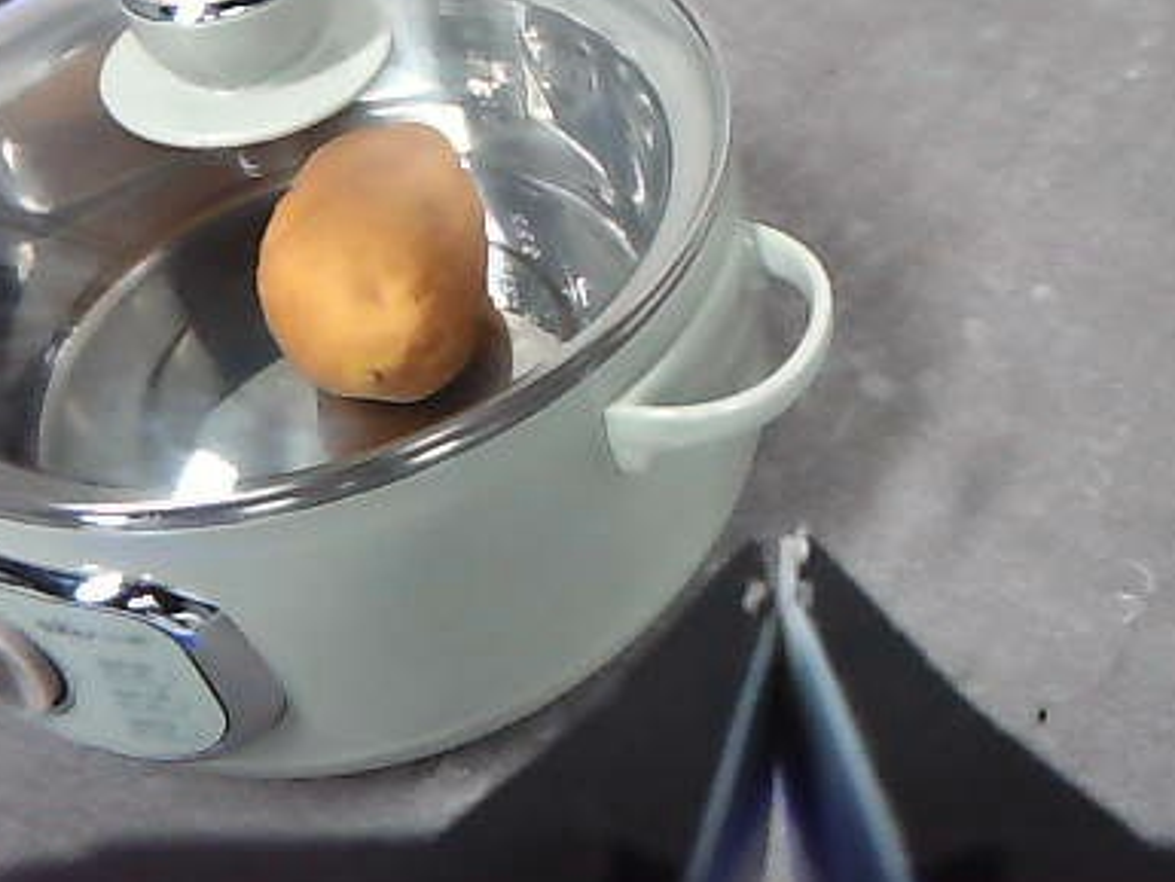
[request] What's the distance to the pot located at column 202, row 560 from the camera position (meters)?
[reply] 0.292m.
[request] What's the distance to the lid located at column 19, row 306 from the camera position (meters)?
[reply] 0.410m.
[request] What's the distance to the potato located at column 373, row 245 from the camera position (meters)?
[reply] 0.383m.
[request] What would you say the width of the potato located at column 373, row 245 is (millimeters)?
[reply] 61mm.
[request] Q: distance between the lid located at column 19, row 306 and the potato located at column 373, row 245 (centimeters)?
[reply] 11.6cm.
